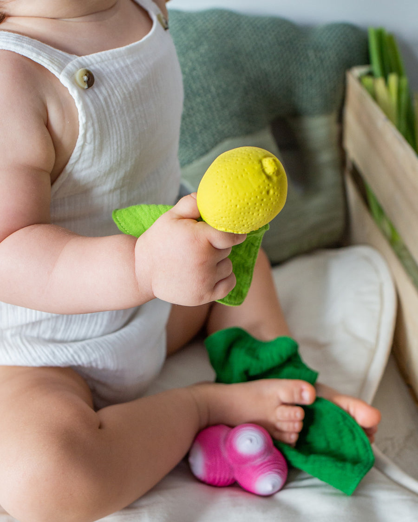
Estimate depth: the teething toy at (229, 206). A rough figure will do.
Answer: 54 cm
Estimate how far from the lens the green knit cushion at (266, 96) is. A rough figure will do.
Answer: 106 cm
